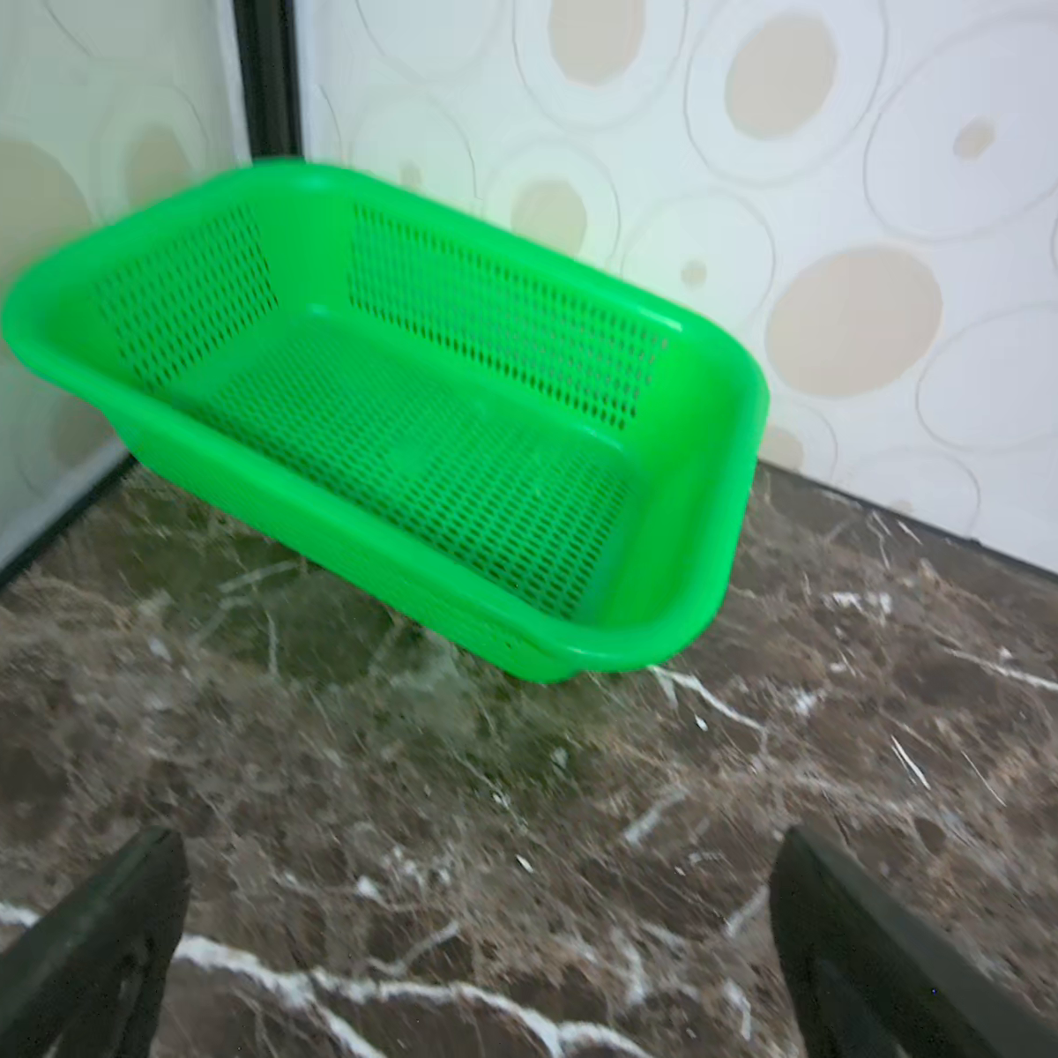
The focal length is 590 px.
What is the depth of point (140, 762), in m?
0.27
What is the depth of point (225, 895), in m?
0.24
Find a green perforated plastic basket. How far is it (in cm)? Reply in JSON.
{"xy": [479, 424], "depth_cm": 42.6}
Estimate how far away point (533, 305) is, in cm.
41.2
